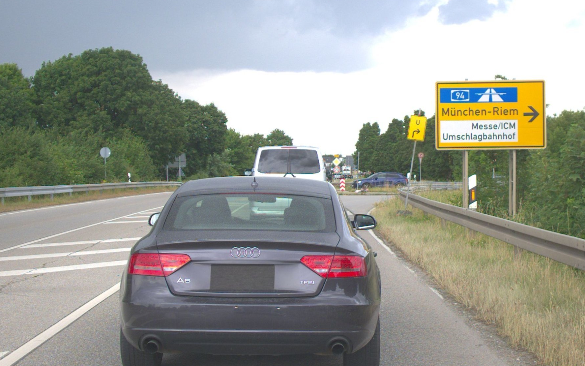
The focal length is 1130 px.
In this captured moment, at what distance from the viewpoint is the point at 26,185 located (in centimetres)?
4615

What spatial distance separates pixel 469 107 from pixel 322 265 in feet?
59.5

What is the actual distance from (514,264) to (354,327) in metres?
6.96

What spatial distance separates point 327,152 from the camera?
85.7 feet

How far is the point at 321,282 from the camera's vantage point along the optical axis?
22.9ft

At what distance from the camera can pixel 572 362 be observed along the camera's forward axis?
791cm

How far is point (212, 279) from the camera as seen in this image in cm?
704

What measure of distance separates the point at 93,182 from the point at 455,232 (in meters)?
40.7

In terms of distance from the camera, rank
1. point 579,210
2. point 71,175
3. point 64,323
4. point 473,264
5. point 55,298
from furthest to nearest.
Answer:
point 71,175, point 579,210, point 473,264, point 55,298, point 64,323

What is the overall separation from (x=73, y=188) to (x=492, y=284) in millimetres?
37150

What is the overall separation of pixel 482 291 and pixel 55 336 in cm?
471

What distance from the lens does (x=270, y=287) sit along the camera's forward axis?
6.95 meters

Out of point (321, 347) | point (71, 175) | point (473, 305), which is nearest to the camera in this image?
point (321, 347)

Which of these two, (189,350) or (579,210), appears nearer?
(189,350)

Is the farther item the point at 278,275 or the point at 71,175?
the point at 71,175

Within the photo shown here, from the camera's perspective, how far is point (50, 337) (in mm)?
9751

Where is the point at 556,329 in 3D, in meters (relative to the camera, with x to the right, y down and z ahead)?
(2.14, 1.18, 9.19)

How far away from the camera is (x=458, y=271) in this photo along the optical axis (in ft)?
46.7

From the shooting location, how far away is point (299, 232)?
23.6 feet

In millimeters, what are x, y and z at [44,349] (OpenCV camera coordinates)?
(-2014, 1343, 9180)

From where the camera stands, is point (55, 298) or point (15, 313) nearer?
point (15, 313)

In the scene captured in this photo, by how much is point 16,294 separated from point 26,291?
320mm

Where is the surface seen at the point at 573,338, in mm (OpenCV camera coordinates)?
(2187, 1203, 8810)
